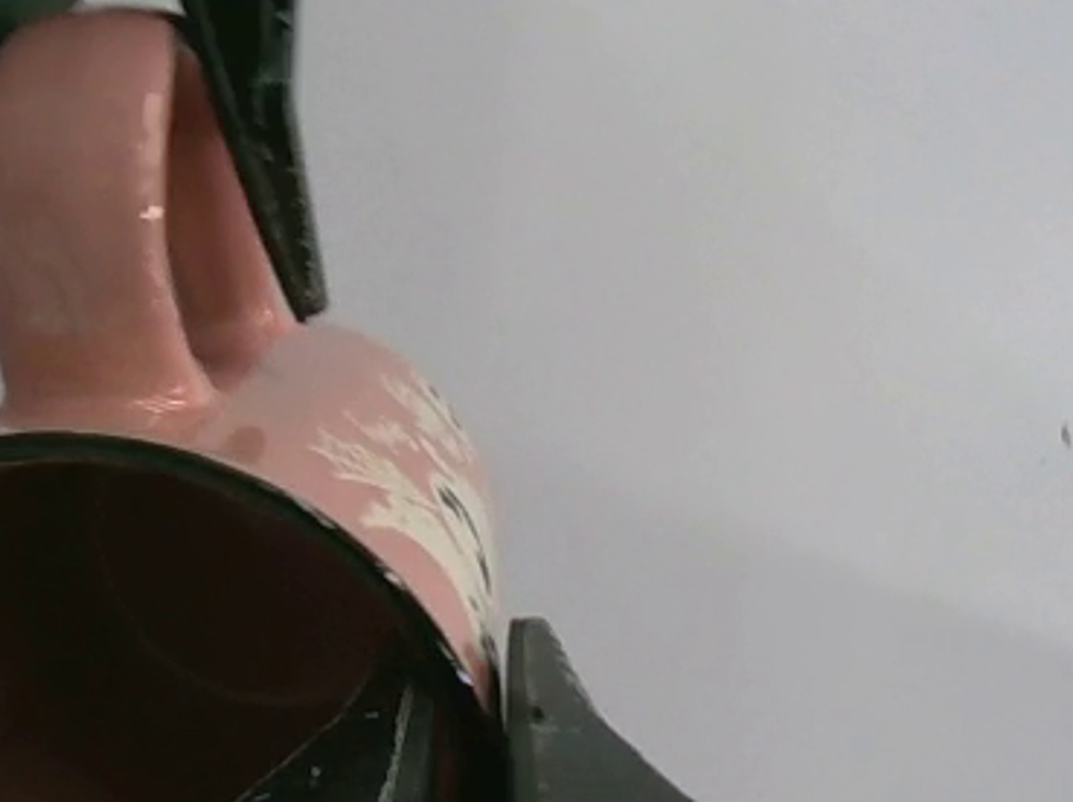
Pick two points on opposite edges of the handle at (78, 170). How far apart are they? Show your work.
Actual size ≈ 4.0 cm
Opposite edges: (25, 30), (169, 407)
Size in the image = √((169 - 25)² + (407 - 30)²) = 404 px
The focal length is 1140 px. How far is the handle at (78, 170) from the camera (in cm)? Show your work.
Depth = focal length · actual size / size in the image = 1140 · 4.0 / 404 = 11.3 cm
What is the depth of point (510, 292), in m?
0.573
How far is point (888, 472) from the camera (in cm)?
64.6
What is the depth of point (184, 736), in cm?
18.1
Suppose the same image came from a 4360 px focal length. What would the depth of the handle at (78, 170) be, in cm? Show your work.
Depth = focal length · actual size / size in the image = 4360 · 4.0 / 404 = 43.2 cm
